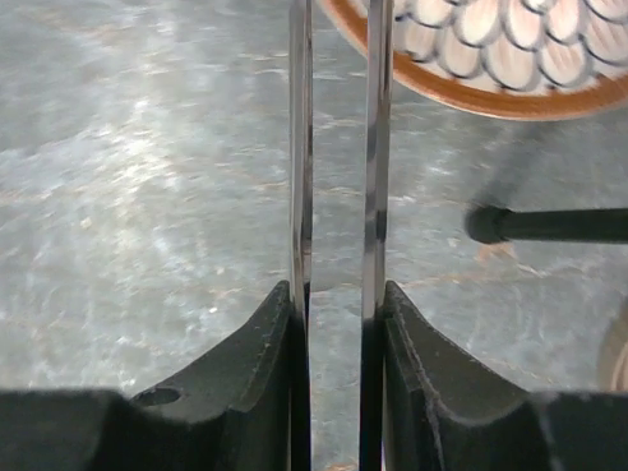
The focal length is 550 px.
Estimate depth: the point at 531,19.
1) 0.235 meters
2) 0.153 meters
1
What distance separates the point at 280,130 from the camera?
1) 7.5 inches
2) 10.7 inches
2
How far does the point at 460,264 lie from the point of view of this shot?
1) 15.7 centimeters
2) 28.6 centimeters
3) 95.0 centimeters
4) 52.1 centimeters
2
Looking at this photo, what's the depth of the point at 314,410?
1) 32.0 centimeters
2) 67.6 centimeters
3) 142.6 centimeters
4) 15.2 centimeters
1
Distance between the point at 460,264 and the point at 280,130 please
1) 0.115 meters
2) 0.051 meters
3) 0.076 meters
1
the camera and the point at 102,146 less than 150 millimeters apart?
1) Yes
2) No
2
